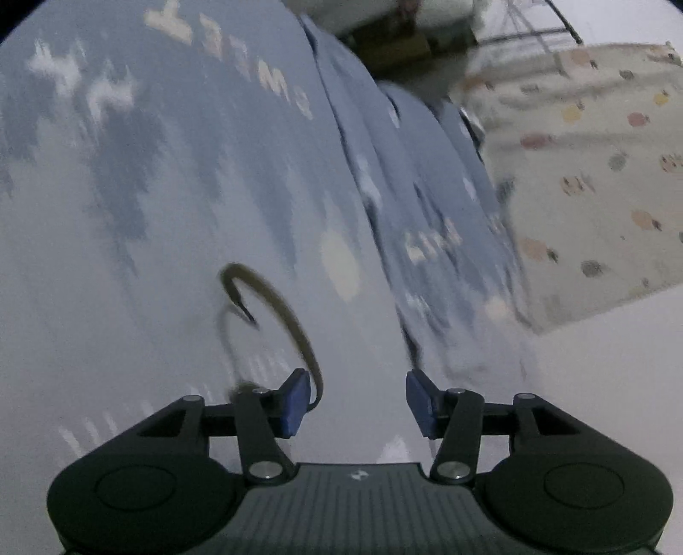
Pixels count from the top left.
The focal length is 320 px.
How far into the scene is the pale blue-grey printed bedsheet at pixel (128, 214), counting from the camera? A rough figure will do.
Answer:
5 in.
How far into the scene is the thin olive-brown flat shoelace at pixel (295, 329), counting from the camera? A rough figure will do.
Answer:
10 in.
How far into the scene is the spot at (587, 237), counting from the camera? A rough figure will do.
Answer:
39 in.
How far into the scene is the spot at (355, 51), counting from the camera? A rough figure will do.
Answer:
37 in.
How far into the scene is the spot at (129, 149), counting from the camera? A rough figure will do.
Answer:
5 in.
How far into the scene is the spot at (375, 149), counting from the camera? A rough figure will do.
Answer:
24 in.
